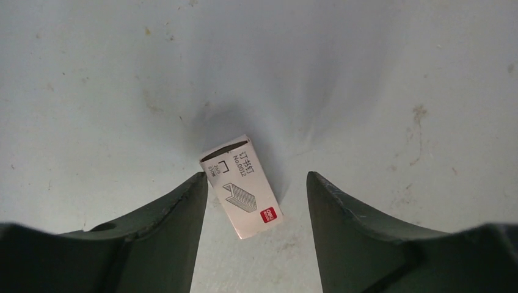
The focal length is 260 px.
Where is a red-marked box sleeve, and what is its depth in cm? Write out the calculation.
Pixel: (241, 186)
Edges: (221, 144), (260, 232)
Apparent span = sqrt((260 - 221)**2 + (232 - 144)**2) = 96 px
Actual span ~ 5.8 cm
Distance = focal length * actual span / apparent span = 260 * 5.8 / 96 = 15.7 cm
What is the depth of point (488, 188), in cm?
19.9
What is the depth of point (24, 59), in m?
0.13
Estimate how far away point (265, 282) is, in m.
0.19
